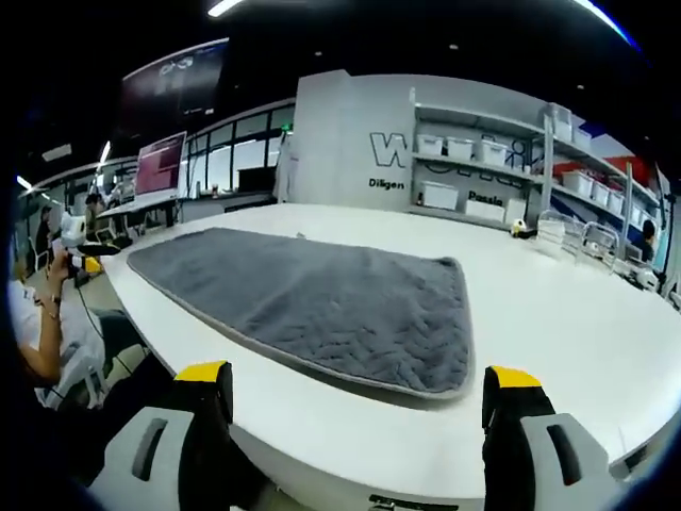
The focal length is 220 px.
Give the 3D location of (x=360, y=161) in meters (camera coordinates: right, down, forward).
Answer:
(0.079, -1.356, 2.745)

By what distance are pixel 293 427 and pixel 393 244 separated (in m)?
0.472

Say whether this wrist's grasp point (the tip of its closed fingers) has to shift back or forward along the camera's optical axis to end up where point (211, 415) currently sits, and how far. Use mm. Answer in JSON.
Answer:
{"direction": "back", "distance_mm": 67}

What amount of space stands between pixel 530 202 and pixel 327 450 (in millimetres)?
3100

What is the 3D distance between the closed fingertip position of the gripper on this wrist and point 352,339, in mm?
68

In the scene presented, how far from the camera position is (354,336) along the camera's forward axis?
0.196m

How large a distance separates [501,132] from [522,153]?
0.400 metres

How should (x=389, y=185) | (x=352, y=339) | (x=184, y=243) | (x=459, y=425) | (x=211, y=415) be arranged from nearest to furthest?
(x=211, y=415), (x=459, y=425), (x=352, y=339), (x=184, y=243), (x=389, y=185)

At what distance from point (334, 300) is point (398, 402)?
0.469ft

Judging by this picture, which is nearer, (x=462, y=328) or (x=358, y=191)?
(x=462, y=328)

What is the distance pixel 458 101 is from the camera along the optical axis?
6.821 feet

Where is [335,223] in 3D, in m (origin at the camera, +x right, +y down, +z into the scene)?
(-0.063, -0.143, 0.764)

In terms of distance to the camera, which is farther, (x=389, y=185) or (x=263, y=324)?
(x=389, y=185)

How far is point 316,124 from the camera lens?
2617mm

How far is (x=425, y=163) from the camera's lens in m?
2.496

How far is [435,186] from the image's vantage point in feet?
7.231

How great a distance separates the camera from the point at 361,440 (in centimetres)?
10.9

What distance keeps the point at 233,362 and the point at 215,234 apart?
49.5cm

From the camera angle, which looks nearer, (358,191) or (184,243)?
(184,243)

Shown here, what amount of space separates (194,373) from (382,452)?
0.368ft

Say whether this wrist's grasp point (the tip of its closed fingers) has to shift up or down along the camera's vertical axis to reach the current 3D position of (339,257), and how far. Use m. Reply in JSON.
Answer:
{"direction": "up", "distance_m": 0.070}

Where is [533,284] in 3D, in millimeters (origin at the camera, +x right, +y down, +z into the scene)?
(364, 40, 351)

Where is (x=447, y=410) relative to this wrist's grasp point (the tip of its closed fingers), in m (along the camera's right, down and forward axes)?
(0.056, 0.050, 0.001)

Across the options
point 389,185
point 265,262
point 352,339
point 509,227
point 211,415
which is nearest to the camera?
point 211,415

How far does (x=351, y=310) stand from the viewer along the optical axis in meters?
0.240

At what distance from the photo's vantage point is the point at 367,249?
450 millimetres

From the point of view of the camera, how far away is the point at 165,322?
0.612ft
